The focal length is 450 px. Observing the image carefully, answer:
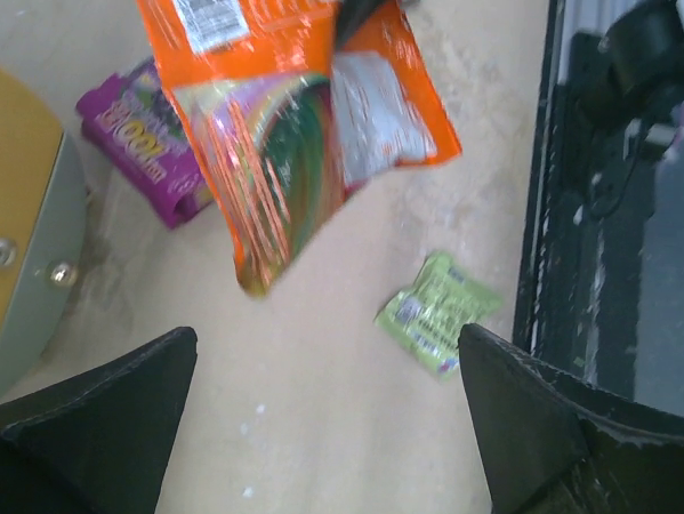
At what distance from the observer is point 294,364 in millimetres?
419

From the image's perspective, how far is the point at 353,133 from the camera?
0.650 feet

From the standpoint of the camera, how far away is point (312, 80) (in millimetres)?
140

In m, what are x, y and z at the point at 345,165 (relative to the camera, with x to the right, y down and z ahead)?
(0.002, -0.041, 0.201)

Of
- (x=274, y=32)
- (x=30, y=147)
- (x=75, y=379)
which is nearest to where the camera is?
(x=75, y=379)

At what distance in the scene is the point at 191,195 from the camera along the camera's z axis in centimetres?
39.3

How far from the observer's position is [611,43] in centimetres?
40.0

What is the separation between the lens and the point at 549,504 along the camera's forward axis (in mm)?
83

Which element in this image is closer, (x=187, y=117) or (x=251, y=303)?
(x=187, y=117)

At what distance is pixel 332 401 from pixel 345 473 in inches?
2.57

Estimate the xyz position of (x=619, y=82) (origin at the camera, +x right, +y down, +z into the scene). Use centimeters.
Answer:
(25.8, -16.2, 40.5)

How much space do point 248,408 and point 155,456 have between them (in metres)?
0.307

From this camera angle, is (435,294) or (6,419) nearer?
(6,419)

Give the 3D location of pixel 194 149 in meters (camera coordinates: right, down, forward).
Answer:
(-0.049, -0.036, 0.148)

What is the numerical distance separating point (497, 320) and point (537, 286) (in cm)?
5.8

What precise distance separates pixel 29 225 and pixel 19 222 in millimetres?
10

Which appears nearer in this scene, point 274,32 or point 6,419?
point 6,419

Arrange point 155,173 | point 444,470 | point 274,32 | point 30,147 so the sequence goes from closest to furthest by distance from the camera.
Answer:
point 274,32
point 30,147
point 155,173
point 444,470

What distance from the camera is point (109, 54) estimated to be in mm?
461

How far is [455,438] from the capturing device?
421mm

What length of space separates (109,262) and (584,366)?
1.567 ft

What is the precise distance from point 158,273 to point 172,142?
124mm

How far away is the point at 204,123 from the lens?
139 millimetres
